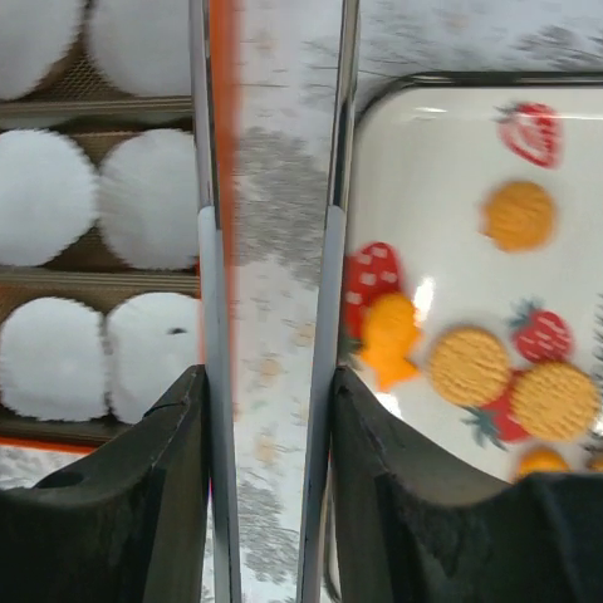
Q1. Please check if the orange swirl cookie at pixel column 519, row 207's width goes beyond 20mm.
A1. yes

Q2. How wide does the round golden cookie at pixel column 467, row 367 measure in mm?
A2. 49mm

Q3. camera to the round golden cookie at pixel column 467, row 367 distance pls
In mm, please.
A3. 330mm

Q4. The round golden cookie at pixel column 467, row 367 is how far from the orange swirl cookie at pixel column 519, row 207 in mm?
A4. 101mm

